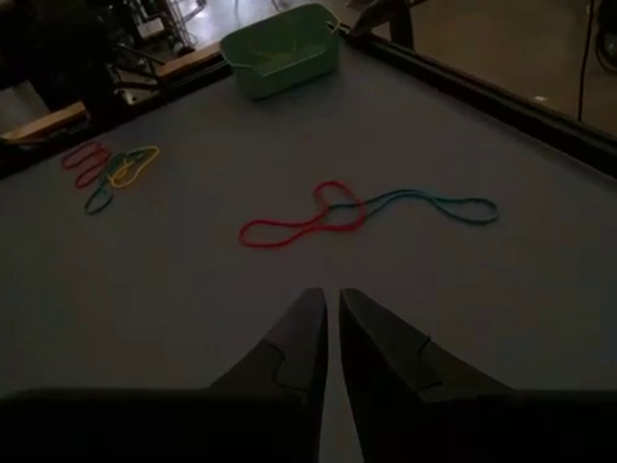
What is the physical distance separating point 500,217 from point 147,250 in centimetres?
31.1

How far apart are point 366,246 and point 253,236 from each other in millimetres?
104

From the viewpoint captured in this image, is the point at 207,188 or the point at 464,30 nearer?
the point at 207,188

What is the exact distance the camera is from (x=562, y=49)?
2.16 m

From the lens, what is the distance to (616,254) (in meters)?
0.28

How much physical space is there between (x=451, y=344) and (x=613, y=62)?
2.22 metres

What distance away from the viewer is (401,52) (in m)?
0.54

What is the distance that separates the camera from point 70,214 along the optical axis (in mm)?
470

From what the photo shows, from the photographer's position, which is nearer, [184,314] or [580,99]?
[184,314]

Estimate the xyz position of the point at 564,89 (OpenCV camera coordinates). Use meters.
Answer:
(1.154, -0.640, 1.912)

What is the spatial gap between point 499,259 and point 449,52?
2.46m

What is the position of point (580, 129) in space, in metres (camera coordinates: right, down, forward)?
(0.229, -0.086, 0.359)

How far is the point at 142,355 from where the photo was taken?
308 millimetres

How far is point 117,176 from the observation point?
50.4 centimetres

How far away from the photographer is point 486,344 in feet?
0.84

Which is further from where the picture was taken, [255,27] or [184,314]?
[255,27]

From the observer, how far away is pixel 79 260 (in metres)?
0.41

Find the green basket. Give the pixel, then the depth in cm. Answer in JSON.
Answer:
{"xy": [282, 48], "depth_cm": 60.5}
